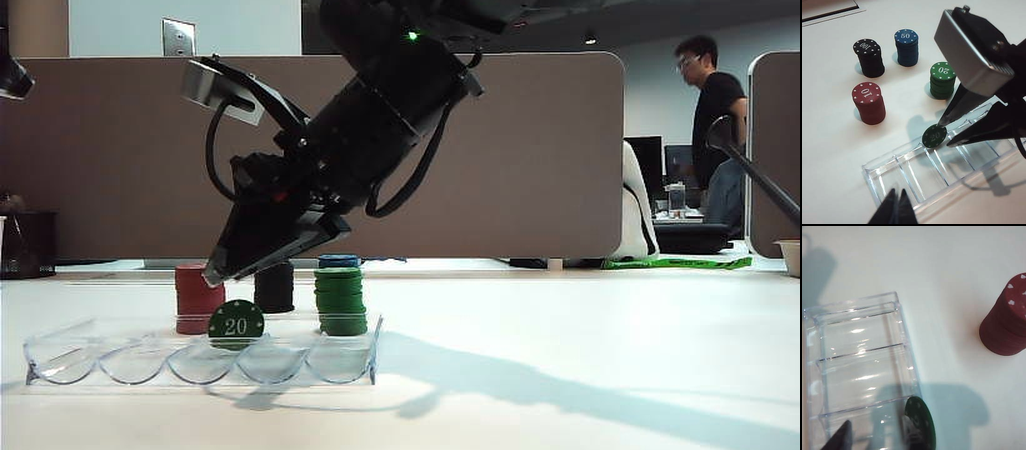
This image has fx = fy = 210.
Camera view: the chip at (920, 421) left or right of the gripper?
right
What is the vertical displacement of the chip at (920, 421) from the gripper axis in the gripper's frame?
3.0 centimetres down
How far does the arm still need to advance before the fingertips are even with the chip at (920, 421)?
about 2.2 centimetres
